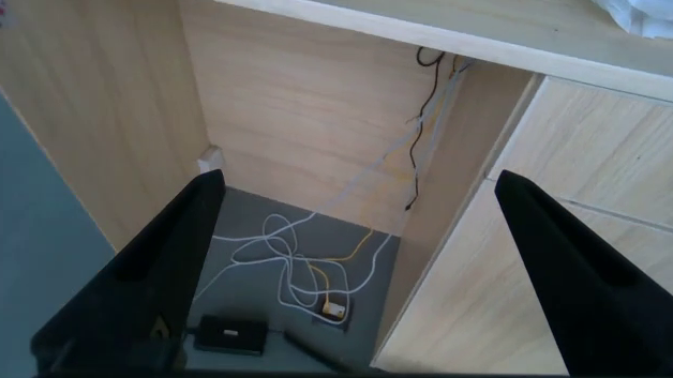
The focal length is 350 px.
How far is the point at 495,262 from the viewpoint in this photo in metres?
0.480

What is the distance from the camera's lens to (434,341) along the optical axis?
2.373ft

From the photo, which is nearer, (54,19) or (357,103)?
(54,19)

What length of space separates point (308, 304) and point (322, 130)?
0.539 meters

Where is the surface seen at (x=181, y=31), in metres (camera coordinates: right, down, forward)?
(-0.402, -0.411, 0.939)

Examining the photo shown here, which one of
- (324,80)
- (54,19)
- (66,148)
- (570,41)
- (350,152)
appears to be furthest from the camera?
(350,152)

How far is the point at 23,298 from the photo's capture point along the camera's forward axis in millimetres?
1077

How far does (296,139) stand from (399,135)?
0.320 metres

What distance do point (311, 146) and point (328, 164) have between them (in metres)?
0.081

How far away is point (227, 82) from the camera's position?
40.29 inches

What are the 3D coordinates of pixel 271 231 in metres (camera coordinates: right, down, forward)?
(-0.224, 0.153, 1.259)

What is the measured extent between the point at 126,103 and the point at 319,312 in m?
0.774

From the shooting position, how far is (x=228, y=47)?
3.086 feet

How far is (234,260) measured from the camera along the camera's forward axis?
3.896ft

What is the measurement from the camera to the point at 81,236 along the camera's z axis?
4.004ft

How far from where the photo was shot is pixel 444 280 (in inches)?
21.65

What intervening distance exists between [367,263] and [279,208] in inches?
14.99

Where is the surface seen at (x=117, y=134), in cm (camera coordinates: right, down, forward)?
(-51.2, -12.8, 84.1)

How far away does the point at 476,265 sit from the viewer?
0.497 metres

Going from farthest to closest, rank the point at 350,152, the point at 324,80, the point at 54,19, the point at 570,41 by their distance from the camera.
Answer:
the point at 350,152, the point at 324,80, the point at 54,19, the point at 570,41

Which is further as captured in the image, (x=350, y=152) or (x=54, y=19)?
(x=350, y=152)

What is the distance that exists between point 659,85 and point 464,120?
0.376 m

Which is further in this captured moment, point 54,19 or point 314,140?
point 314,140
